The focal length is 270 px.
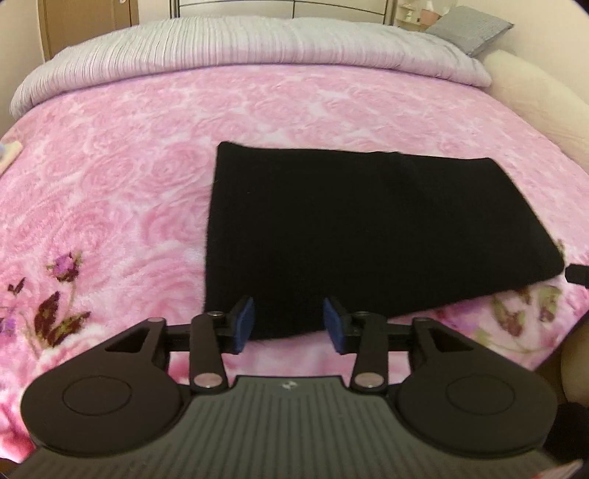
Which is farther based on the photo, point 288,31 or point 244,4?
point 244,4

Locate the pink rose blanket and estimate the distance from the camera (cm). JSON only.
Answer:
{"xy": [128, 176], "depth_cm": 31.5}

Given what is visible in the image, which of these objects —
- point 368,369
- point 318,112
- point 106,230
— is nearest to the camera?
point 368,369

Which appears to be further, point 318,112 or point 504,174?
point 318,112

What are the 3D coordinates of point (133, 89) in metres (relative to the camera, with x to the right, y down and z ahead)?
(-0.419, -0.396, 0.576)

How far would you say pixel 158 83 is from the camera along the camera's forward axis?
59.7 cm

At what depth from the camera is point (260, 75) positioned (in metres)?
0.624

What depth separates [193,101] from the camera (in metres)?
0.504

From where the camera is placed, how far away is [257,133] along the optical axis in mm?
411

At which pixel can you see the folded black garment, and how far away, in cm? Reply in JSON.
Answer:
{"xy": [360, 236], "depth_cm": 23.6}

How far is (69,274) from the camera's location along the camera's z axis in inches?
7.81

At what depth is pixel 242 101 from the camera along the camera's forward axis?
505mm

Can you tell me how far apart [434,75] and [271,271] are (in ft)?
3.652

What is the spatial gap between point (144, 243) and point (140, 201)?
0.071 m

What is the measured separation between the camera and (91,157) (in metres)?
0.353

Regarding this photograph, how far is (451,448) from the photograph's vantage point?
35 millimetres

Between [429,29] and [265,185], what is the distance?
150.3 centimetres

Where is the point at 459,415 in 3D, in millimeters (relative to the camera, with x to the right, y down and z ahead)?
(37, 39, 42)

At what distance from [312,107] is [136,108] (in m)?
0.378
